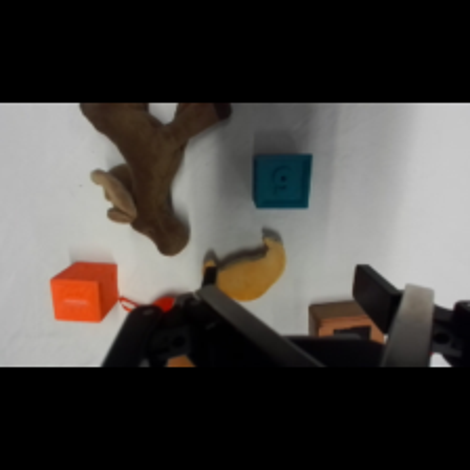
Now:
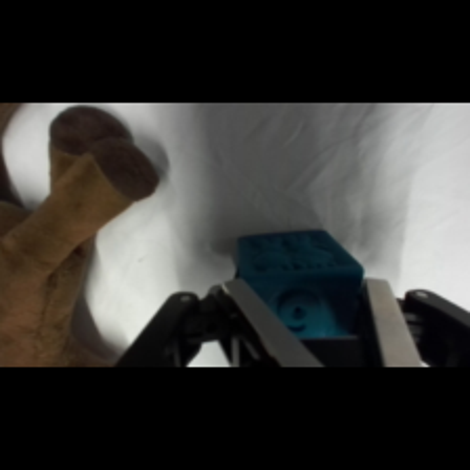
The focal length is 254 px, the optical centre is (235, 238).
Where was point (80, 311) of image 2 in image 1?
[165, 193]
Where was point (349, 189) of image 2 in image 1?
[319, 135]
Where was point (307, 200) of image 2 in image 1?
[298, 138]
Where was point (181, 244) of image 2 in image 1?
[230, 156]
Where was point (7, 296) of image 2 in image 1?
[160, 153]
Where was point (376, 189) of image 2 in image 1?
[332, 136]
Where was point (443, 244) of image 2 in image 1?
[366, 170]
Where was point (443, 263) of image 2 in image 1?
[366, 182]
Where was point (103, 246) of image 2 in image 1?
[188, 153]
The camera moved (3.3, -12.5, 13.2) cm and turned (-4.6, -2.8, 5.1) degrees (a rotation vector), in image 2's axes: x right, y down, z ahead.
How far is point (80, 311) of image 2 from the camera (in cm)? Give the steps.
Match in image 1: (165, 193)
Lens distortion: small
Corrected for the turn = (165, 193) rotated by (4.6, 2.8, -5.1) degrees = (173, 178)
Shift in y = 178 − 311 = -133 px
Pixels from centre = 178 − 238 = -60 px
Depth = (focal length × move down − pixels from centre × move ahead) ÷ shift = (254 × (-12.5) − (-60) × 13.2) ÷ (-133) = (-3175 − (-792)) ÷ (-133) = -2383 ÷ (-133) = 17.9 cm
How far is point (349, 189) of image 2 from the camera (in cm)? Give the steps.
Match in image 1: (319, 135)
Lens distortion: small
Corrected for the turn = (319, 135) rotated by (4.6, 2.8, -5.1) degrees = (326, 100)
Shift in y = 100 − 189 = -89 px
Pixels from centre = 100 − 238 = -138 px
Depth = (focal length × move down − pixels from centre × move ahead) ÷ shift = (254 × (-12.5) − (-138) × 13.2) ÷ (-89) = (-3175 − (-1821.6)) ÷ (-89) = -1353.4 ÷ (-89) = 15.2 cm
